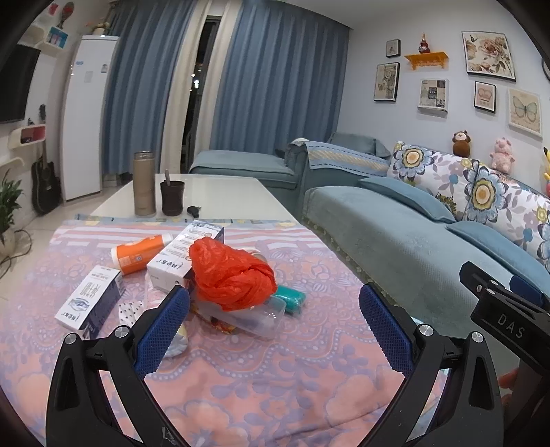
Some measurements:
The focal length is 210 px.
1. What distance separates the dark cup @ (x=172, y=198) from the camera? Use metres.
about 0.556 metres
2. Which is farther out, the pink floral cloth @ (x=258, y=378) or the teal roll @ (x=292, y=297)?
the teal roll
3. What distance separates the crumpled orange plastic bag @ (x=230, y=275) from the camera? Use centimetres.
about 21.1 centimetres
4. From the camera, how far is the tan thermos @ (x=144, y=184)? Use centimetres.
about 50.4 centimetres
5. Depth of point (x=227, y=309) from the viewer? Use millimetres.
about 219 millimetres
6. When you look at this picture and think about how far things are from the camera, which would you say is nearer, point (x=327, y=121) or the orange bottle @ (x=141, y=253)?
the orange bottle @ (x=141, y=253)
